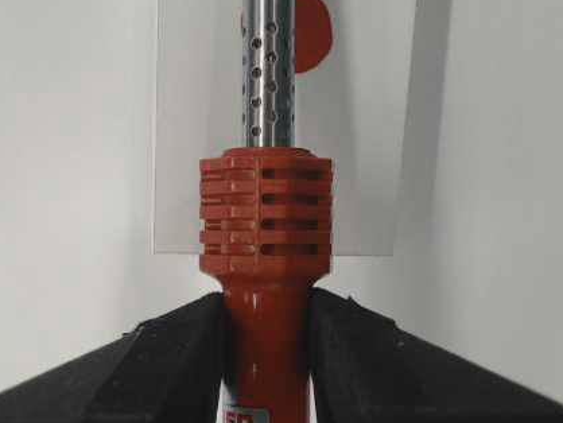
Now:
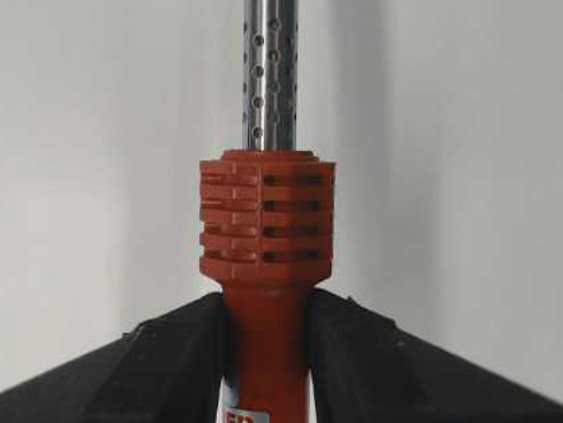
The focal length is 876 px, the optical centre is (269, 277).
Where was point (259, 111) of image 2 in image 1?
moved
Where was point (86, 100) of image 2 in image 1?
hidden
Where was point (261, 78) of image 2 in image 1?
moved
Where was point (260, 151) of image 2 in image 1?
moved
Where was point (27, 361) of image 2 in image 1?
out of view
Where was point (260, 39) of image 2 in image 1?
moved
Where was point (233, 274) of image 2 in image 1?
moved
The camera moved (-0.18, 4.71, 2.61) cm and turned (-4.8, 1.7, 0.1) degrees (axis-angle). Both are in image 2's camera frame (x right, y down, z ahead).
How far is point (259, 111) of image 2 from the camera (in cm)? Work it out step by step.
Same point in image 1: it moved, so can't triangulate
Depth ≈ 15.5 cm
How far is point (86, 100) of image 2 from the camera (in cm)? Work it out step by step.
Same point in image 1: hidden, so can't triangulate
Depth ≈ 19.0 cm
